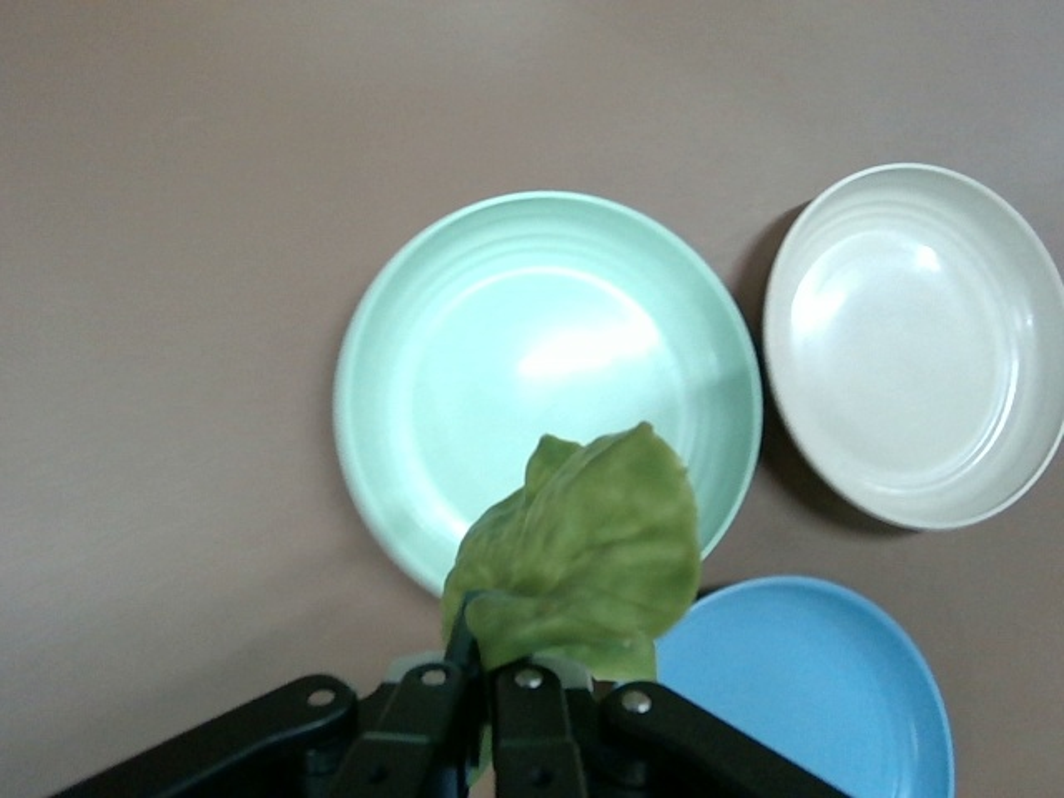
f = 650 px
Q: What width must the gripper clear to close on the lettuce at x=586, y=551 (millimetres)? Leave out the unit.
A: 55
